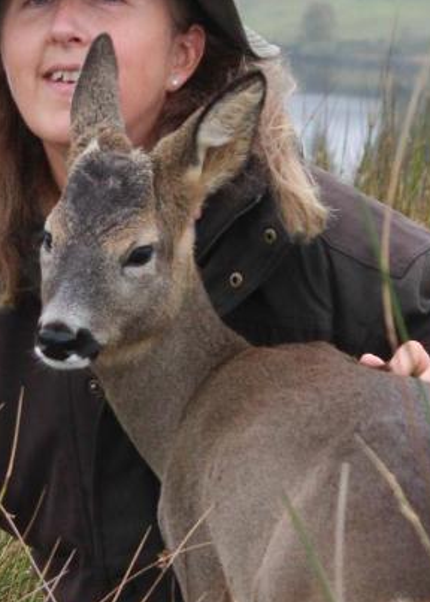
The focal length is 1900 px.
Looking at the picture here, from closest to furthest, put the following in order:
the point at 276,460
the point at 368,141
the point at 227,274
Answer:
the point at 276,460
the point at 227,274
the point at 368,141

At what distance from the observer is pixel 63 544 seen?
4.22 m

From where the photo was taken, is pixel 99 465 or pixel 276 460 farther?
pixel 99 465

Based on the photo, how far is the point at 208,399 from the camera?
3.58m

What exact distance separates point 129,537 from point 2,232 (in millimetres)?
735

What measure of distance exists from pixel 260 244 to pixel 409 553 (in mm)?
1172

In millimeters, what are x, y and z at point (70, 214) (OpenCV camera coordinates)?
(-278, -167, 3662)

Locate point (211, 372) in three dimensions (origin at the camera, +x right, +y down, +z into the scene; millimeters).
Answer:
(-7, 139, 3670)

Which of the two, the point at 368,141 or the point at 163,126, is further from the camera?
the point at 368,141

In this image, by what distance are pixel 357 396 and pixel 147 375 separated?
68cm

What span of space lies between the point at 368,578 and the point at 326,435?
350 mm

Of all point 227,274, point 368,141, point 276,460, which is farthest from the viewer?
point 368,141

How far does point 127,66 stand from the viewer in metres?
4.02

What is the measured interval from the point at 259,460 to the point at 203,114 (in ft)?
2.36

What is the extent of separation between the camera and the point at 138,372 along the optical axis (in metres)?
3.71

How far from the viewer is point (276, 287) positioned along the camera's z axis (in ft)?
12.9

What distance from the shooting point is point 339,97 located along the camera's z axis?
320 inches

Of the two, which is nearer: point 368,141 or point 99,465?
point 99,465

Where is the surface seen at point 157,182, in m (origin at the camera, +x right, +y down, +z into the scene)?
(-0.11, -0.23, 3.69)

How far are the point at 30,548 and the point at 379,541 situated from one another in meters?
1.62

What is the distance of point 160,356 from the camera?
369 centimetres

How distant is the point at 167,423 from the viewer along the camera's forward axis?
367 centimetres

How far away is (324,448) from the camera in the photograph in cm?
308
